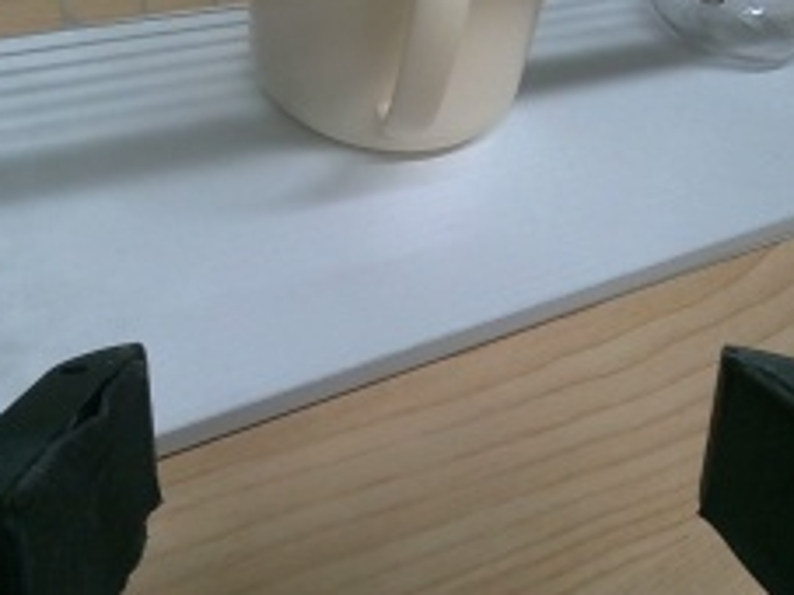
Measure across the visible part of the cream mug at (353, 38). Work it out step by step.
Physical size ≈ 7.7 cm
Edge pixels: (253, 38), (529, 38)
Size in pixels = 529 − 253 = 276 px
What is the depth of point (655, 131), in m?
0.252
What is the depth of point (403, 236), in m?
0.207
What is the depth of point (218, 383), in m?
0.171
